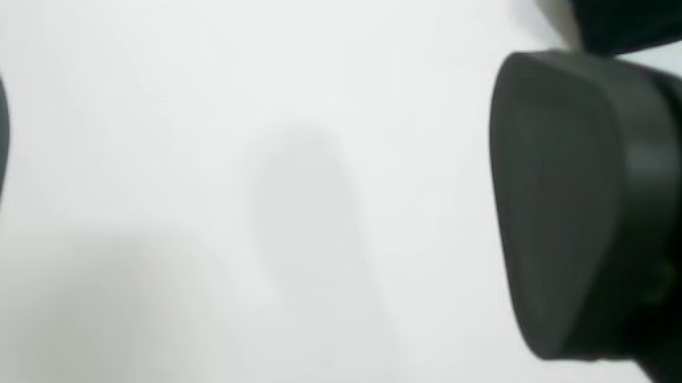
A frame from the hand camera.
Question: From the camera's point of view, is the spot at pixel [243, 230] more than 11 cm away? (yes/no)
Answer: yes

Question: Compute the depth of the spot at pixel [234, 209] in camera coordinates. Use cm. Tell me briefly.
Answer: Maybe 19.1 cm.

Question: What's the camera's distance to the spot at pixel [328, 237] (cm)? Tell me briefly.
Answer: Roughly 18.7 cm from the viewpoint.

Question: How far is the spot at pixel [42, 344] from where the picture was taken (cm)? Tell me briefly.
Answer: 18.7 cm.

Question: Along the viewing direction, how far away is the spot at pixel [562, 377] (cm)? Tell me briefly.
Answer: The depth is 17.4 cm.

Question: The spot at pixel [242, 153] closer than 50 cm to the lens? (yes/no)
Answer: yes

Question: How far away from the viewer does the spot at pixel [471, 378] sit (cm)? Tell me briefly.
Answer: The spot at pixel [471, 378] sits about 17.6 cm away.

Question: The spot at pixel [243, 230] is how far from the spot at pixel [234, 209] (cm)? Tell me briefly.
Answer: Close to 0.6 cm.

